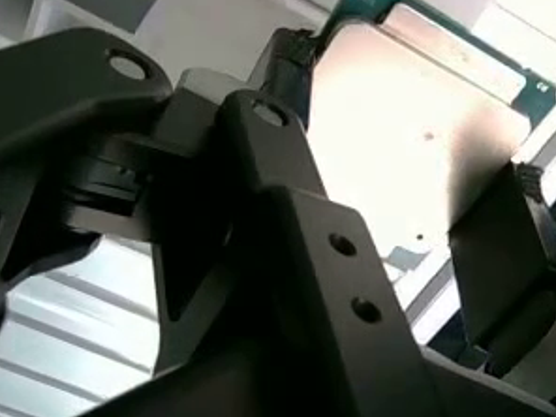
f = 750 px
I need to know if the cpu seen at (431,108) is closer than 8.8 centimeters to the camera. Nope.
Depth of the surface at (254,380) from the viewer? 7.9 centimeters.
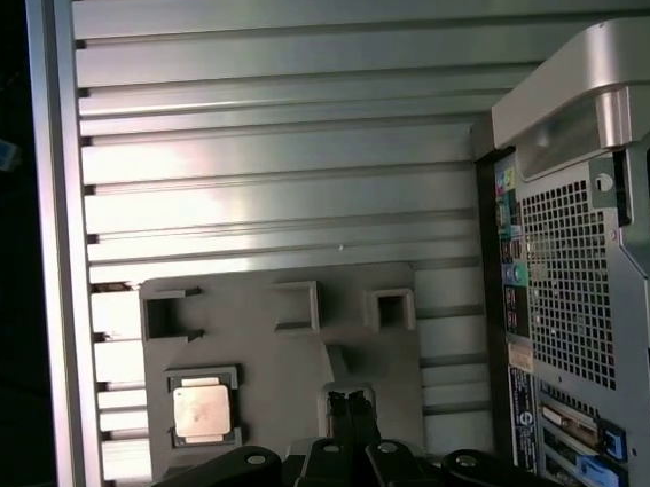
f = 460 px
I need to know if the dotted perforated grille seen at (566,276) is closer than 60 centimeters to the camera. Yep.
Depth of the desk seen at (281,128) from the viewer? 37.2 centimeters.
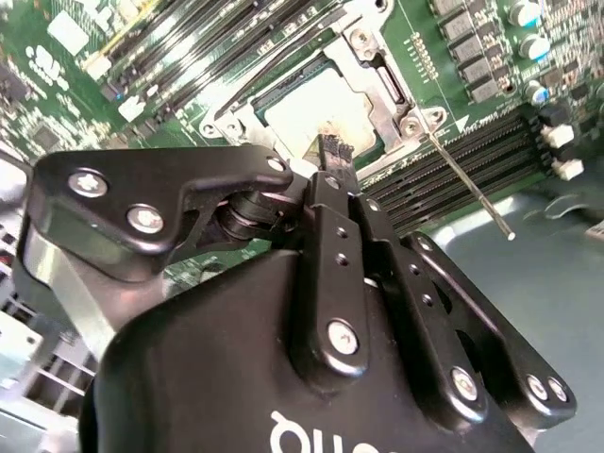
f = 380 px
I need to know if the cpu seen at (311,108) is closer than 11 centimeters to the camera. Nope.
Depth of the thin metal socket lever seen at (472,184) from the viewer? 14.9 centimeters.
